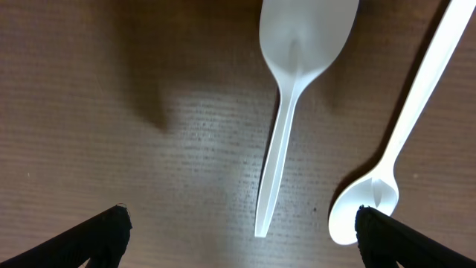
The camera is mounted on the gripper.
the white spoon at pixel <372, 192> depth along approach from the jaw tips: 4 cm
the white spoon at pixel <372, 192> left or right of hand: Right
